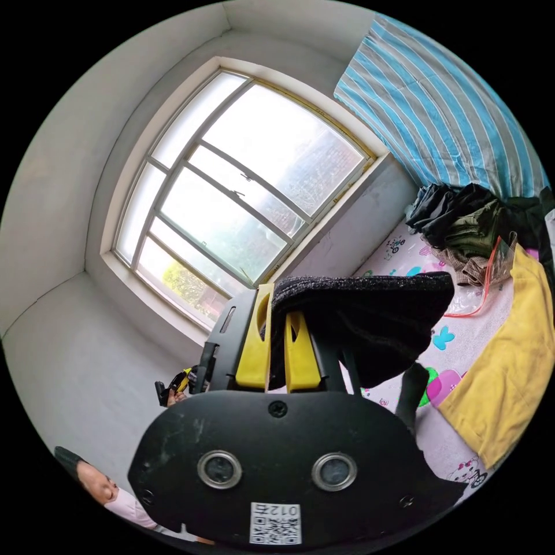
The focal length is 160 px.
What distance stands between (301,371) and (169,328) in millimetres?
2343

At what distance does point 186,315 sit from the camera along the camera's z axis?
6.539 ft

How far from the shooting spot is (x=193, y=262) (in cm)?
173.4

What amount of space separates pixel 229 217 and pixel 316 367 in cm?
170.6

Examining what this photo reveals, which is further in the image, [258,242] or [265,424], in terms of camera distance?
[258,242]

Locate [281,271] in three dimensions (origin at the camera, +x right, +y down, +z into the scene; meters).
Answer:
(0.022, -0.101, 1.496)

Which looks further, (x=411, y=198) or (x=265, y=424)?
(x=411, y=198)

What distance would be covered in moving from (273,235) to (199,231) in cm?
80.9

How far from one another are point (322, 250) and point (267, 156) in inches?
41.08

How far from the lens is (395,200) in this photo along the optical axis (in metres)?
1.138

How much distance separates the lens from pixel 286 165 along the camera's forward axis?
4.273 feet

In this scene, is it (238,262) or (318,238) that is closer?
(318,238)

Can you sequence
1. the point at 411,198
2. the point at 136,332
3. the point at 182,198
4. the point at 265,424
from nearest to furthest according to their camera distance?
the point at 265,424, the point at 411,198, the point at 182,198, the point at 136,332

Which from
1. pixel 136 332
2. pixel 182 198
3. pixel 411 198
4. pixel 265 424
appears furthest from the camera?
pixel 136 332

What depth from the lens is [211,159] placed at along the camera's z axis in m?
1.251

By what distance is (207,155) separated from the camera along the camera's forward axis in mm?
1230

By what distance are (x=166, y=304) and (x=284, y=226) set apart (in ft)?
6.030

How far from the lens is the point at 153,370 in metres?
1.702

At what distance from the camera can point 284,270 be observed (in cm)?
144.2

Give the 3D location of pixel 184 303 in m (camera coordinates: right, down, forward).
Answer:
(-1.308, 0.297, 2.019)

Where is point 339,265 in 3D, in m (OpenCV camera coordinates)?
(0.553, -0.153, 1.424)

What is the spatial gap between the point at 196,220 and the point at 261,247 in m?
0.770

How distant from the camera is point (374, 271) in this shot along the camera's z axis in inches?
47.29
